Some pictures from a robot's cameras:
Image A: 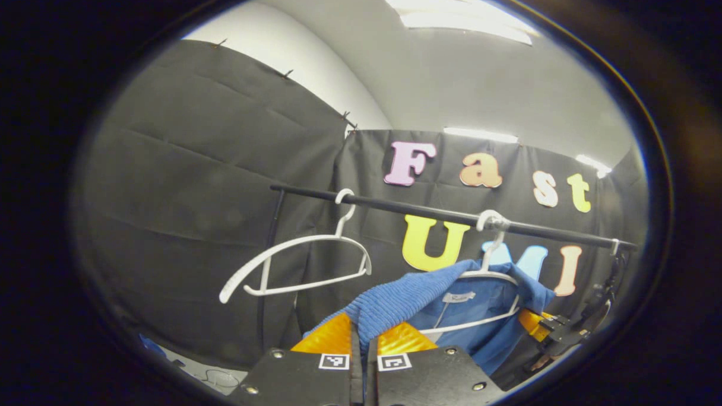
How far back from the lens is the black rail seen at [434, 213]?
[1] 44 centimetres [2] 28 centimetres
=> 2
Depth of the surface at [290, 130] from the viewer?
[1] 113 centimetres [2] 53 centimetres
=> 1
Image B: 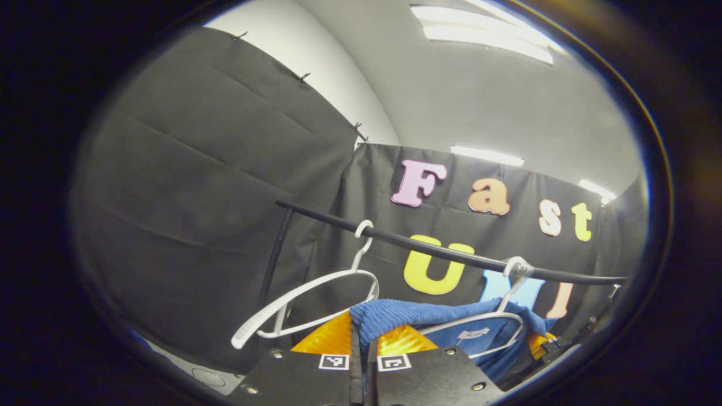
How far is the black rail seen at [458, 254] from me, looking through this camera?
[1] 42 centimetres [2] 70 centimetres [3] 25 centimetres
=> 3
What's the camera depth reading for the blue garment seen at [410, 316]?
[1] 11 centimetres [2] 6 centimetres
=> 1
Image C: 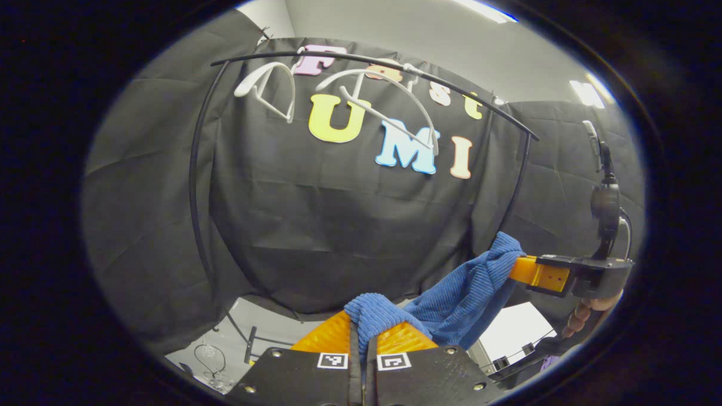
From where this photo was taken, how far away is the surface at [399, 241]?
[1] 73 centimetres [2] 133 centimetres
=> 2
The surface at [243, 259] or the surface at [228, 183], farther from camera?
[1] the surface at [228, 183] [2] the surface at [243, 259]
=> 2
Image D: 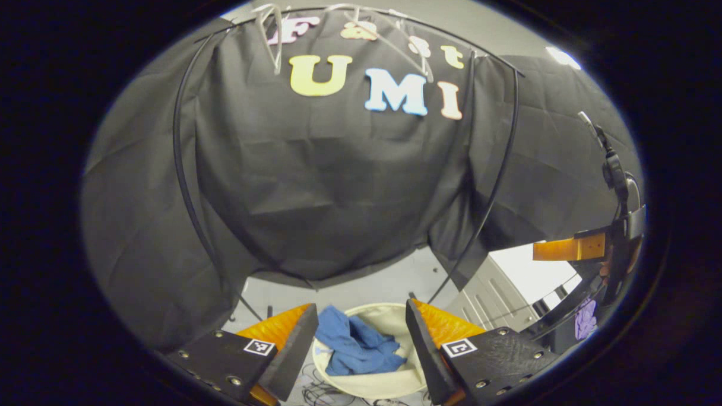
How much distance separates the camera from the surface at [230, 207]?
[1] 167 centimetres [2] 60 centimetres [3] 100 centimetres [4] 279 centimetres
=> 3
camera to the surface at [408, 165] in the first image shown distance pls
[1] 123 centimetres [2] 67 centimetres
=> 1
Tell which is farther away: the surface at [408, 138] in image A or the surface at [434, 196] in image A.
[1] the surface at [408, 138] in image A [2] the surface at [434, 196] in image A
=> 1
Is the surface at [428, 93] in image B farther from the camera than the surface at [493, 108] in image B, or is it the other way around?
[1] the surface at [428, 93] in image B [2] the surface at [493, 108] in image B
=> 1
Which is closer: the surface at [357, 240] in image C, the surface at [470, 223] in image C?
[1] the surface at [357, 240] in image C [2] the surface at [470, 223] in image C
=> 1
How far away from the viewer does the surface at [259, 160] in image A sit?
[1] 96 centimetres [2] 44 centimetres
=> 1
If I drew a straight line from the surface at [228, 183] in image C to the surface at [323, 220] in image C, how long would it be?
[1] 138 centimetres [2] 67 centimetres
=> 2
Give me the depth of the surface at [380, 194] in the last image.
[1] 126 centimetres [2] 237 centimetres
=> 1
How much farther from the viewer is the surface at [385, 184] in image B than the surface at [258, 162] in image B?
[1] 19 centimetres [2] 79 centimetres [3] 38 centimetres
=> 3
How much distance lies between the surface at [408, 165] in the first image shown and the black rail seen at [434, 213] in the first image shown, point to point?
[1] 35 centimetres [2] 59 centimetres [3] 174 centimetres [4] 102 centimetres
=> 4
